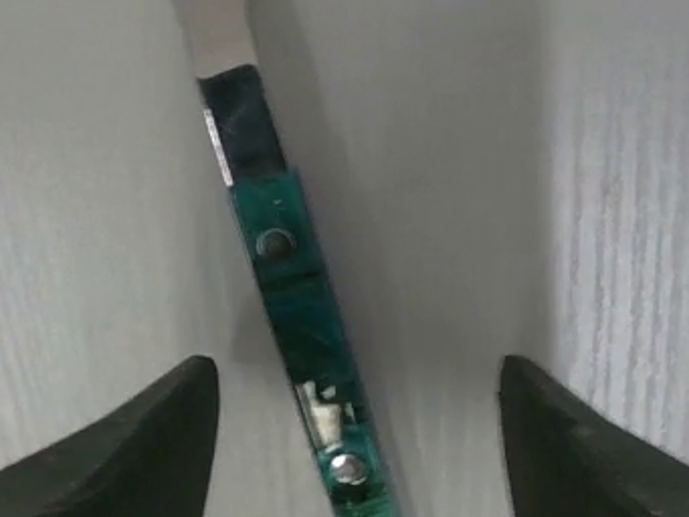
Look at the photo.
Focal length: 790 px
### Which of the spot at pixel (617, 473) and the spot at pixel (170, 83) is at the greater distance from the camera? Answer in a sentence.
Ranking the spot at pixel (617, 473) and the spot at pixel (170, 83) by depth, the farther comes out as the spot at pixel (170, 83).

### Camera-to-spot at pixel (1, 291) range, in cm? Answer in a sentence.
Measured from the camera, the spot at pixel (1, 291) is 16.0 centimeters away.

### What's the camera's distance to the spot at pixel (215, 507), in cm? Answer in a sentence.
The estimated depth of the spot at pixel (215, 507) from the camera is 17.0 centimeters.

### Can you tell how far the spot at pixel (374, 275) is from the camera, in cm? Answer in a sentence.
From the lens, the spot at pixel (374, 275) is about 15.2 centimeters away.

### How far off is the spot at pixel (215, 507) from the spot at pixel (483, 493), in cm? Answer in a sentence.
The spot at pixel (215, 507) lies at a distance from the spot at pixel (483, 493) of about 5.7 centimeters.

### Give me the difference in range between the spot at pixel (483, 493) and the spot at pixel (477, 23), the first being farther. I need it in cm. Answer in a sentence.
From the viewpoint, the spot at pixel (483, 493) is farther than the spot at pixel (477, 23) by approximately 2.6 centimeters.

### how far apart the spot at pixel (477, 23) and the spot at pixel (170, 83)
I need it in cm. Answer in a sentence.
The segment joining the spot at pixel (477, 23) and the spot at pixel (170, 83) has a length of 5.6 centimeters.

